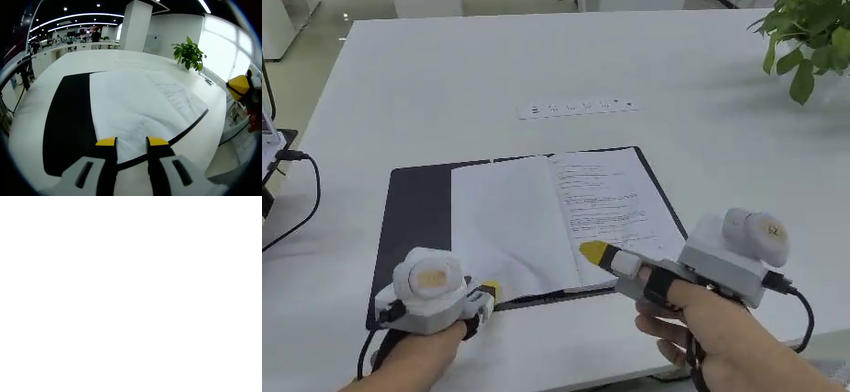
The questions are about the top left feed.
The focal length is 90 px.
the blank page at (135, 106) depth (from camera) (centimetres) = 19
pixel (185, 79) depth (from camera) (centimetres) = 46
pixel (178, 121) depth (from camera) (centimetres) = 16
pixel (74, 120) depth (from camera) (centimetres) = 13
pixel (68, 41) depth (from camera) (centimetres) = 307
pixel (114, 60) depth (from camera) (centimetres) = 47
